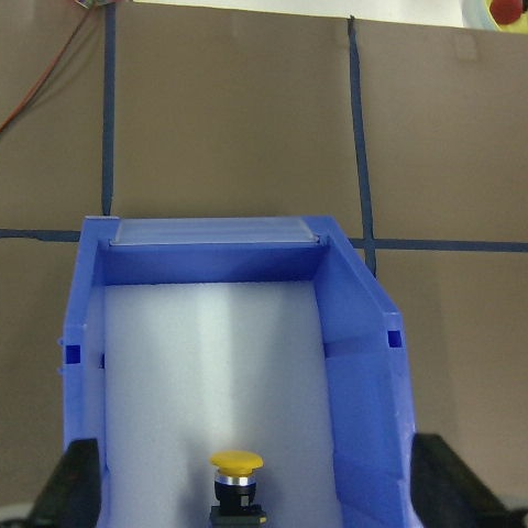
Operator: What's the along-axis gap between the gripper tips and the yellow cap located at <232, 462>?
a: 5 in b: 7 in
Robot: b: 7 in
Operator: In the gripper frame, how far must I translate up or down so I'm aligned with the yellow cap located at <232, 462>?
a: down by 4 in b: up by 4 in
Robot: a: down by 4 in
